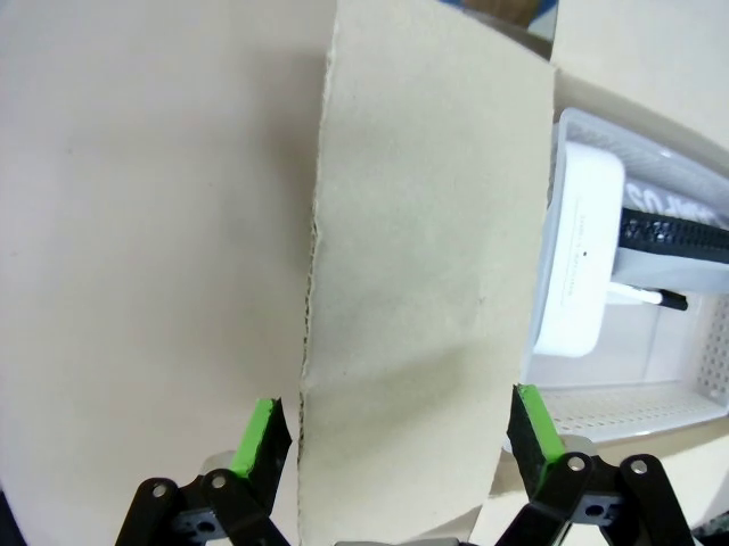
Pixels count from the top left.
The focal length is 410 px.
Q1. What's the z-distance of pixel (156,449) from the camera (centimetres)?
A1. The depth is 29.0 centimetres.

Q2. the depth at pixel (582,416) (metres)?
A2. Depth: 0.279 metres.

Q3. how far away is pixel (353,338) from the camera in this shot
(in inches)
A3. Roughly 5.9 inches.

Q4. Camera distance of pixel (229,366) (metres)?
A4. Its depth is about 0.283 metres.

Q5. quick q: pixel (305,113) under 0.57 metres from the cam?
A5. yes

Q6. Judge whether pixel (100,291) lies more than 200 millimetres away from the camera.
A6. yes

